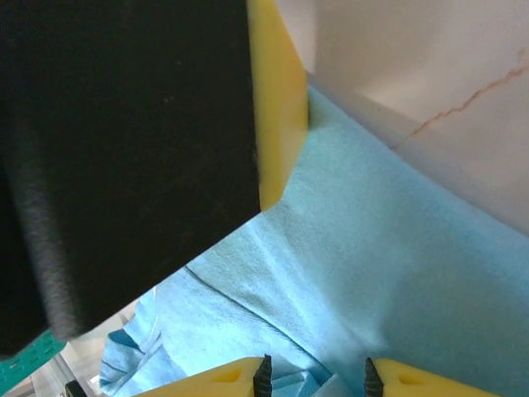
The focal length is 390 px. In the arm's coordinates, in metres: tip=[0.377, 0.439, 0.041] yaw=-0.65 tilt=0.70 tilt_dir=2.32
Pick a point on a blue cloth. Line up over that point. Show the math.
Blue cloth: pixel (370, 263)
Where the gripper would land: (365, 337)
Error right in the picture ≈ 0.000 m
Error up in the picture ≈ 0.021 m
Picture right, in the arm's axes = (cos(yaw), sin(yaw)) = (cos(-0.65), sin(-0.65)) = (0.796, -0.605)
Picture up, in the arm's axes = (-sin(yaw), cos(yaw)) = (0.605, 0.796)
Move = error right × picture right + error up × picture up = 0.000 × (0.796, -0.605) + 0.021 × (0.605, 0.796) = (0.013, 0.017) m
New position = tip + move = (0.377, 0.439) + (0.013, 0.017) = (0.390, 0.456) m
Length of the move = √(0.013² + 0.017²) = 0.021 m
Lined up before the move (within 0.02 m)? 0.021 ≥ 0.02, so no
